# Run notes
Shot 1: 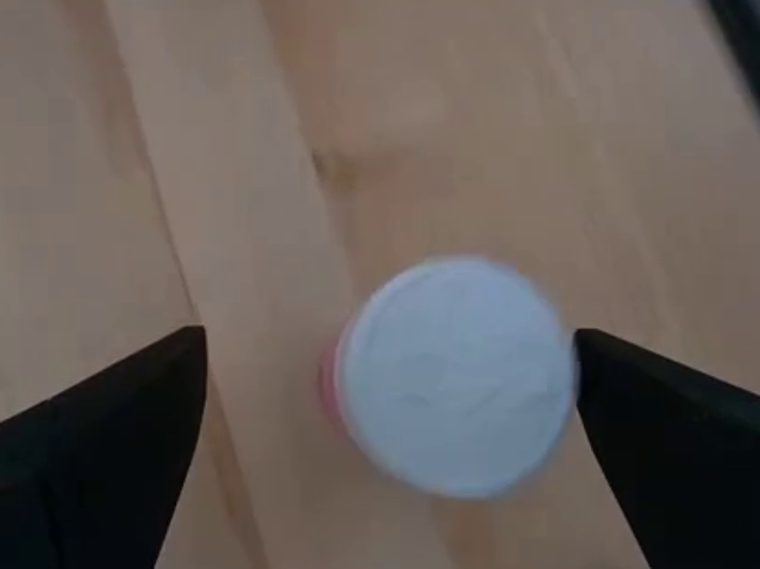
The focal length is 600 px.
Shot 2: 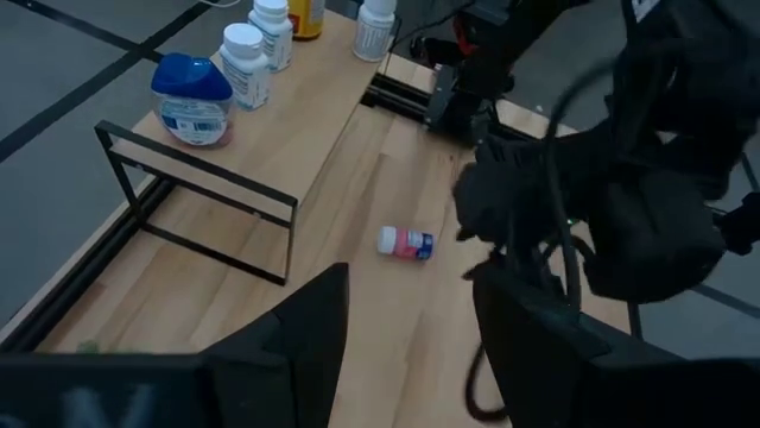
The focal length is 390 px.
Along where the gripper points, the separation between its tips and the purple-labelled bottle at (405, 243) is 41 centimetres.
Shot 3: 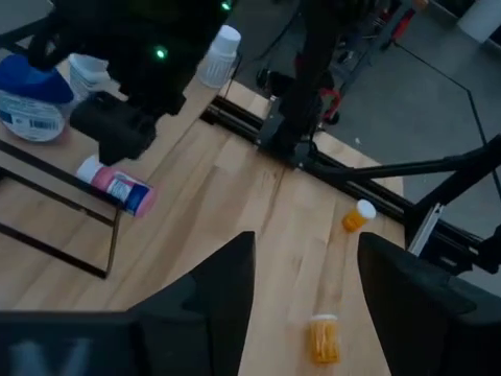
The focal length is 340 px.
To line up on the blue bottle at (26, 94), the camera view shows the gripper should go up.
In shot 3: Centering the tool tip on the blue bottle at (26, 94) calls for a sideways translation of 26 centimetres left.
